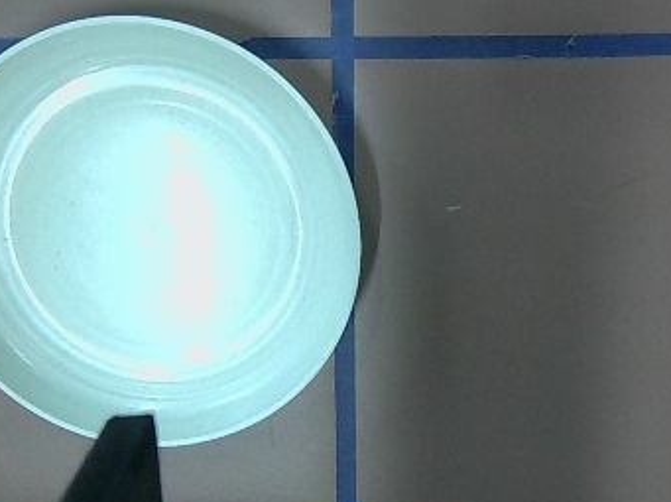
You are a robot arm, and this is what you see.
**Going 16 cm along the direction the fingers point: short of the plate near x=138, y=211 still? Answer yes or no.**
yes

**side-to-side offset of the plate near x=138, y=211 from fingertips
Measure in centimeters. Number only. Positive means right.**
-12.2

